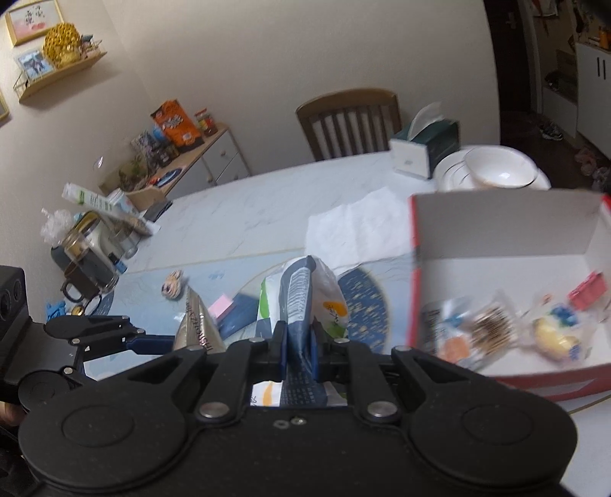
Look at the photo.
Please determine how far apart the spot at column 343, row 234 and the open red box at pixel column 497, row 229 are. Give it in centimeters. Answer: 24.3 centimeters
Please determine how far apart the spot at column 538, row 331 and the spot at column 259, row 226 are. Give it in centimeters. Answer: 50.6 centimeters
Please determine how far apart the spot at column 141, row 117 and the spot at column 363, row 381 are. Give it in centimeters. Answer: 153.8 centimeters
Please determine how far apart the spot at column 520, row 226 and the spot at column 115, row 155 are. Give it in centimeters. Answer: 133.9 centimeters
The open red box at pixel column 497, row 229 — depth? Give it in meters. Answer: 0.294 meters
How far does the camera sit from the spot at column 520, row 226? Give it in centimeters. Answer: 27.6 centimeters
